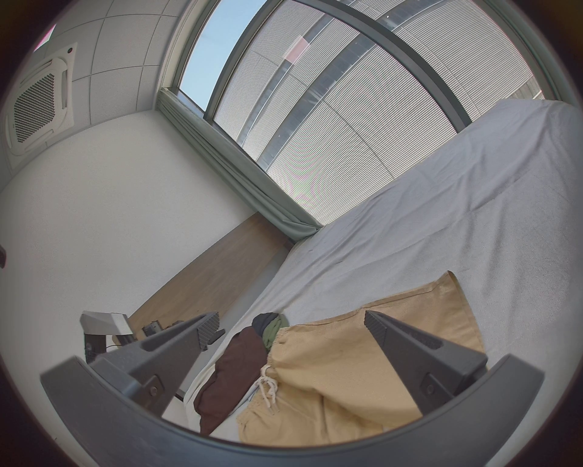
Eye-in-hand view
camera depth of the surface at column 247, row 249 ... 1.21 m
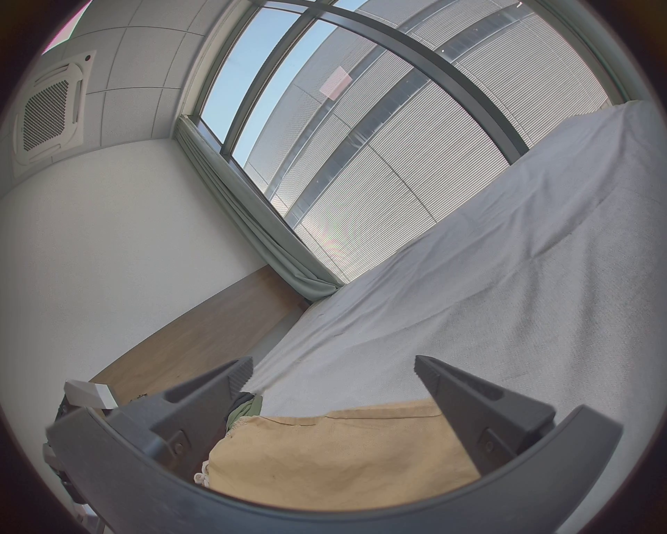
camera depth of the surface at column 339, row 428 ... 0.19 m
